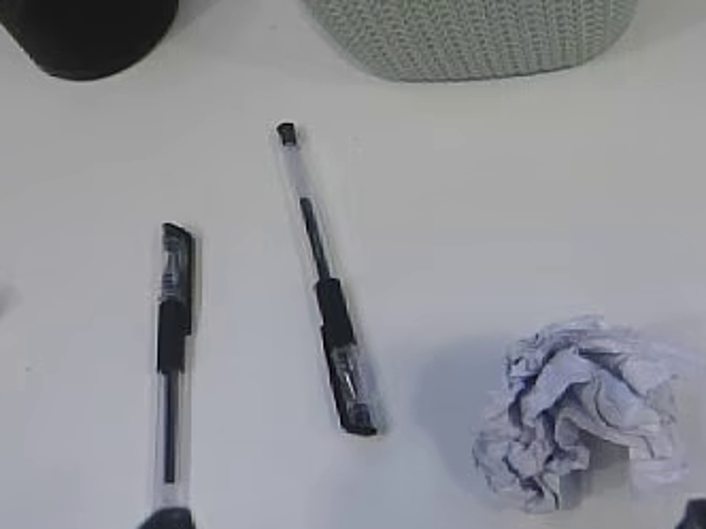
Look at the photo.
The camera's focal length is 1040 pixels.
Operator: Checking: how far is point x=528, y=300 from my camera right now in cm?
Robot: 38.9 cm
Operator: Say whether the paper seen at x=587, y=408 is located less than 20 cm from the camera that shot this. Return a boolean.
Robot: false
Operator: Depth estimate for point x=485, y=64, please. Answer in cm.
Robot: 42.8 cm
